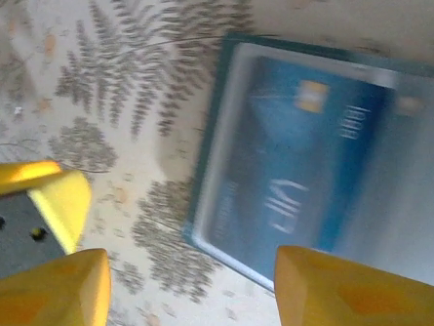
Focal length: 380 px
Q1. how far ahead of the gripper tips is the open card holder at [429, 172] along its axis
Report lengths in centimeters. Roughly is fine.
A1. 3 cm

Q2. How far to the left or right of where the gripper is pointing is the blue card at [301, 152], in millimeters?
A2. Right: 43 mm

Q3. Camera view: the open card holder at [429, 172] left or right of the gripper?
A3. Right

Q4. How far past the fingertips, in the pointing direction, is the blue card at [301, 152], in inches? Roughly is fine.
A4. 2 in

